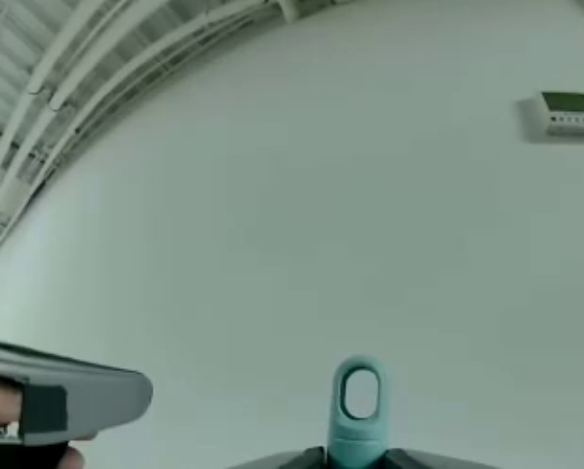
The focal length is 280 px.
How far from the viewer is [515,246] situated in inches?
9.04

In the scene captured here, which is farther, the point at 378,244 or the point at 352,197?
the point at 352,197

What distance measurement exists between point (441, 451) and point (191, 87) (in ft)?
4.045

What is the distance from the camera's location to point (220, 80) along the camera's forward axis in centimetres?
92.0

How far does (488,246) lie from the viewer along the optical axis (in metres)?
0.244

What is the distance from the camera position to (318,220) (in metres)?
0.370

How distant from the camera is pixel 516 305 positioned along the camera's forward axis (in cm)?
20.0

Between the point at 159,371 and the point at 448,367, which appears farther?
the point at 159,371

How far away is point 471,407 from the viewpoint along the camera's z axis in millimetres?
175

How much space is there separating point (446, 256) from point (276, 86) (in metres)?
0.585

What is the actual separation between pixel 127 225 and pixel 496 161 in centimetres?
75.0

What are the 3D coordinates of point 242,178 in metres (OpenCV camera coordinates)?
(-0.085, -0.097, 0.512)

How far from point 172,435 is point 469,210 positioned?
45.9 cm

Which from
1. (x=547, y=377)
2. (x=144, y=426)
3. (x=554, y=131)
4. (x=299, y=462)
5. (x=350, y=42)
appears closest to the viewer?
(x=299, y=462)

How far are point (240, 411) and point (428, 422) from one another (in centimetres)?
20.3

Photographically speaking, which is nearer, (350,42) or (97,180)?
(350,42)

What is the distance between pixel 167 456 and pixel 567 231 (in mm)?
548

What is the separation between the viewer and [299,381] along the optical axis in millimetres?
266

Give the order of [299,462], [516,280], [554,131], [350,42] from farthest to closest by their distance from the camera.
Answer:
1. [350,42]
2. [554,131]
3. [516,280]
4. [299,462]

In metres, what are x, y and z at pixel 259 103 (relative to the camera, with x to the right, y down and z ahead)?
(-0.078, -0.299, 0.658)

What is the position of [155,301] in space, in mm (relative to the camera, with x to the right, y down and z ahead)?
(-233, 104, 466)

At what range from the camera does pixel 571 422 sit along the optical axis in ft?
0.408

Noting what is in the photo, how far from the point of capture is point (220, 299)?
1.262ft
